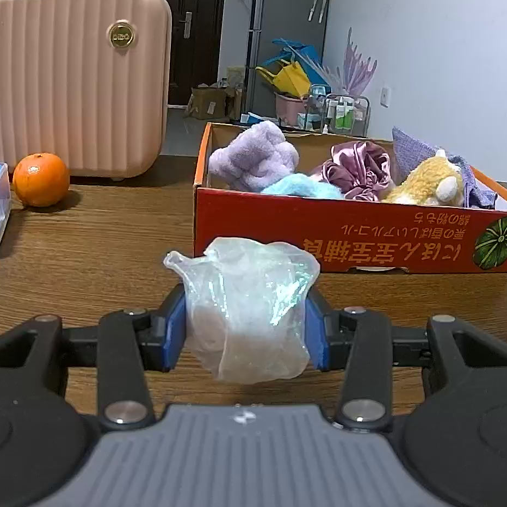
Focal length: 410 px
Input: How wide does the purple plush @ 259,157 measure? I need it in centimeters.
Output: 6.3
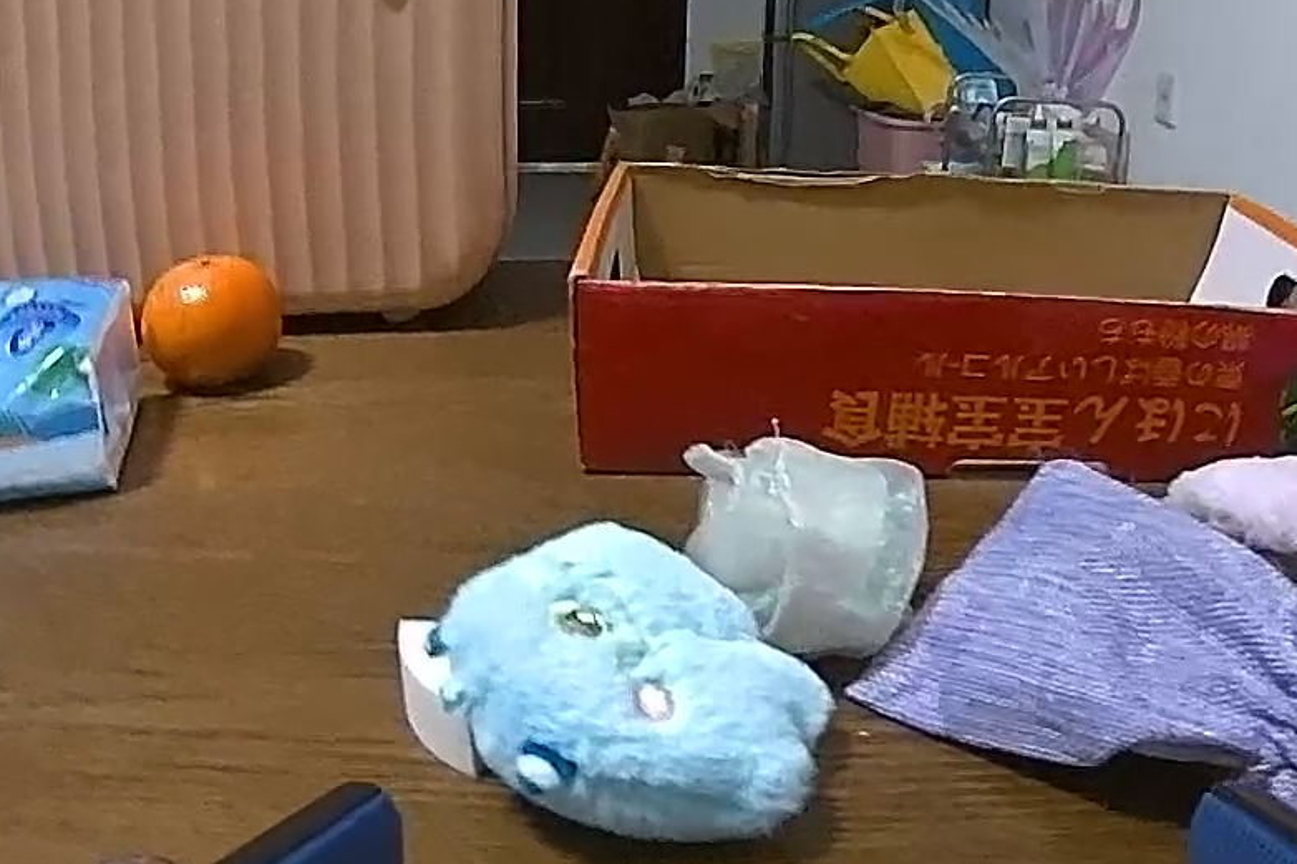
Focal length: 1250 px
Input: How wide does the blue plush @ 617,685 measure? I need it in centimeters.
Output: 8.5
